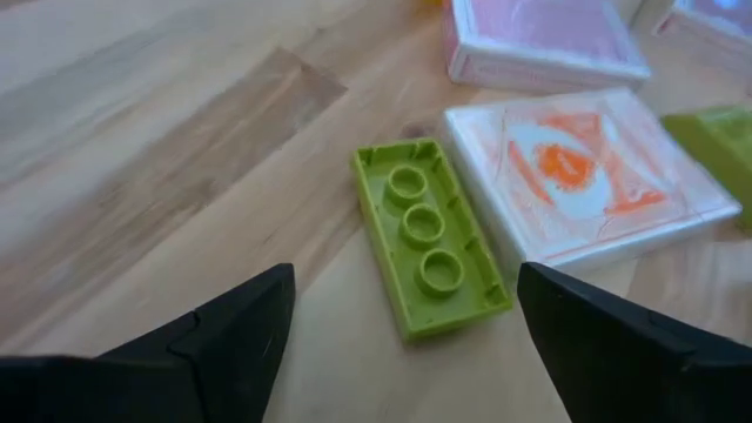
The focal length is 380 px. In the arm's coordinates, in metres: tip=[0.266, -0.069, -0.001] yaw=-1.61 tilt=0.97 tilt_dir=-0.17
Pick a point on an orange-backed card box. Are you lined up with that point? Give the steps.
Orange-backed card box: pixel (575, 176)
Where the gripper would land if lowered straight down: (413, 281)
Error right in the image ≈ 0.057 m
Error up in the image ≈ 0.038 m
Image right, in the arm's axes = (cos(yaw), sin(yaw)) = (cos(-1.61), sin(-1.61)) = (-0.039, -0.999)
Image up, in the arm's axes = (-sin(yaw), cos(yaw)) = (0.999, -0.039)
Move = error right × image right + error up × image up = 0.057 × (-0.039, -0.999) + 0.038 × (0.999, -0.039) = (0.036, -0.058) m
New position = tip + move = (0.266, -0.069) + (0.036, -0.058) = (0.302, -0.127) m
Length of the move = √(0.036² + (-0.058)²) = 0.068 m
Lined up (within 0.02 m)? 0.068 ≥ 0.02, so no
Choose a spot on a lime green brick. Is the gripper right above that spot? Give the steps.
Lime green brick: pixel (431, 235)
Where the gripper would land if lowered straight down: (413, 281)
Error right in the image ≈ 0.006 m
Error up in the image ≈ 0.016 m
Image right, in the arm's axes = (cos(yaw), sin(yaw)) = (cos(-1.61), sin(-1.61)) = (-0.039, -0.999)
Image up, in the arm's axes = (-sin(yaw), cos(yaw)) = (0.999, -0.039)
Move = error right × image right + error up × image up = 0.006 × (-0.039, -0.999) + 0.016 × (0.999, -0.039) = (0.016, -0.007) m
New position = tip + move = (0.266, -0.069) + (0.016, -0.007) = (0.282, -0.076) m
Length of the move = √(0.016² + (-0.007)²) = 0.017 m
Lined up (within 0.02 m)? 0.017 < 0.02, so yes
